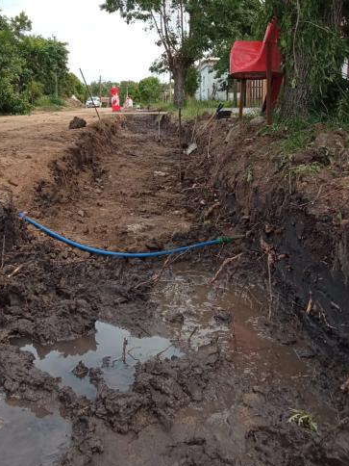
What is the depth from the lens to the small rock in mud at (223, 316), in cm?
398.6
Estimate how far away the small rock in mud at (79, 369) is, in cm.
323.4
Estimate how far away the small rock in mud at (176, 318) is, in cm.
397.1
